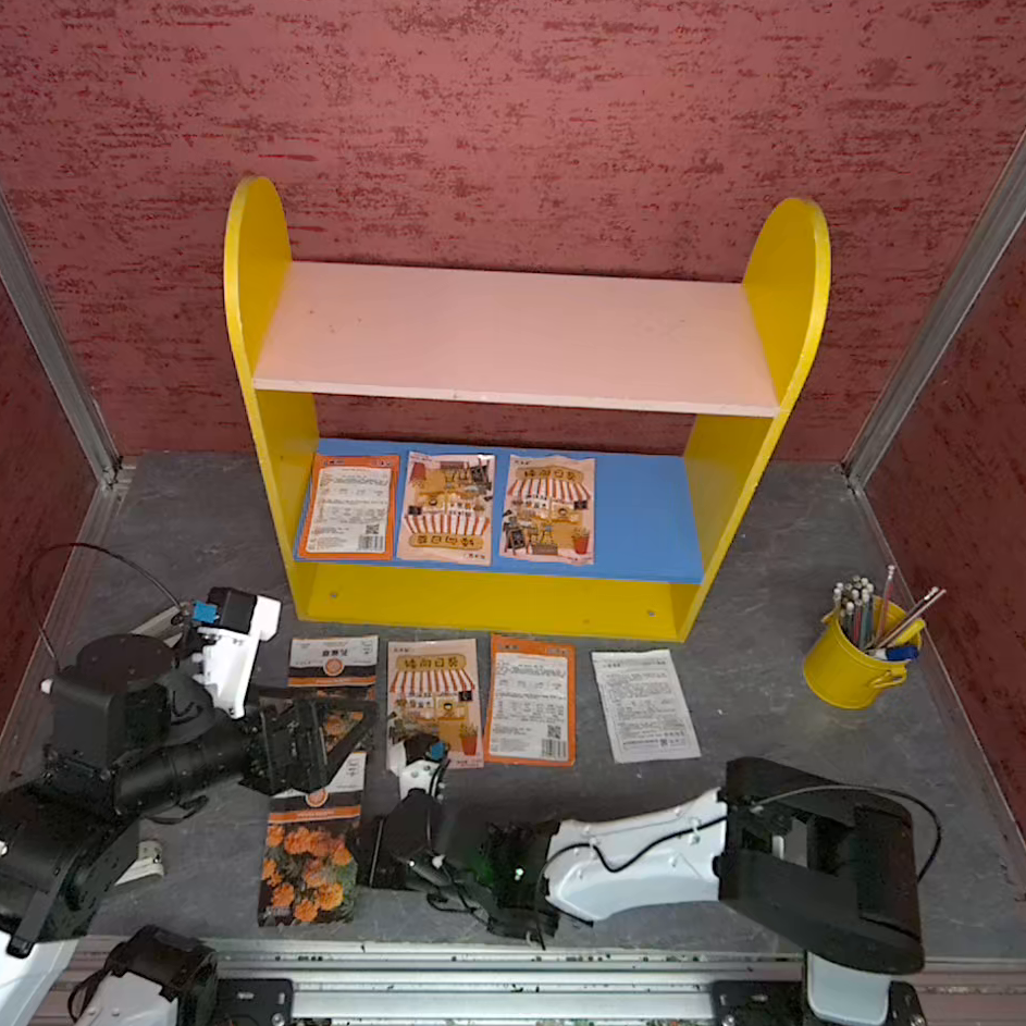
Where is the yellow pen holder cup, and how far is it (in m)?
(849, 678), 0.911 m
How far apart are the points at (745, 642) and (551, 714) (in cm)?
28.5
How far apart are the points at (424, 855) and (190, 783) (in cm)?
20.5
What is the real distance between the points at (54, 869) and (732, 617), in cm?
86.8
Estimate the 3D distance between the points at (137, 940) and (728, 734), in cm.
67.8
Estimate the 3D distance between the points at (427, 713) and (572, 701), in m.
0.180
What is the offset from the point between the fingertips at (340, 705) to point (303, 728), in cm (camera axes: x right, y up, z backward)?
-1.5, 0.1, 8.2
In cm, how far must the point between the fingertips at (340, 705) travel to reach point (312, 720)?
10.1
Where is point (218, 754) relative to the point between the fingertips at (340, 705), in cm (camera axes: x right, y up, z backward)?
-7.0, -1.2, 10.4
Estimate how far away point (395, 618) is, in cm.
104.2
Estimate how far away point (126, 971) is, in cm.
64.7
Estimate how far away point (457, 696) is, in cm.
97.8
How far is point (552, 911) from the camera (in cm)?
61.8
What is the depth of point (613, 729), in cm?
95.4
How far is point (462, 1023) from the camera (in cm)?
76.8
